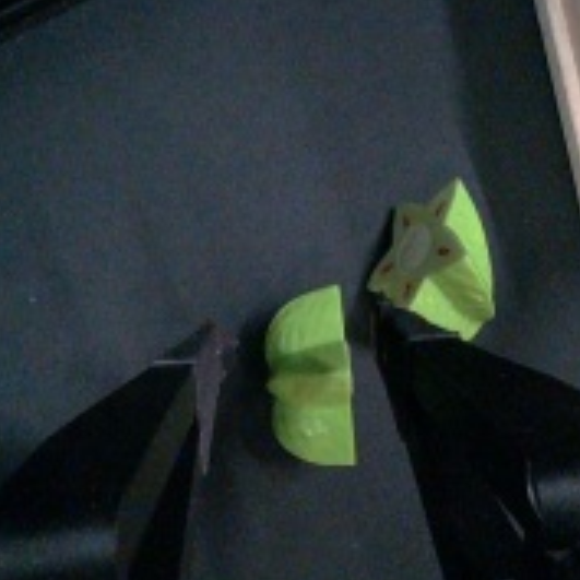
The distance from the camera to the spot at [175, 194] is 0.203 m.
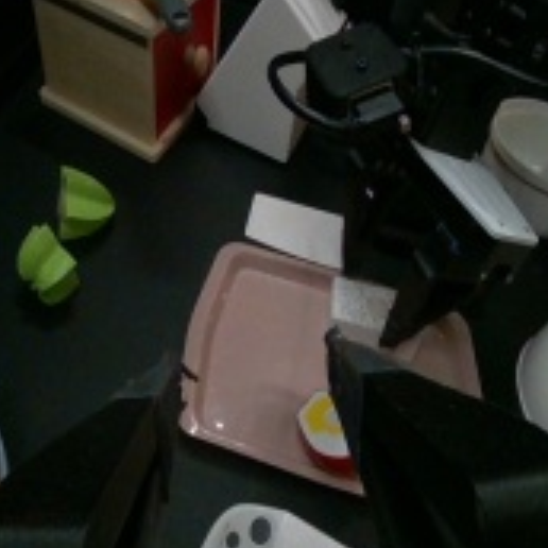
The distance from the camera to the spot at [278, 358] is 0.378 m.
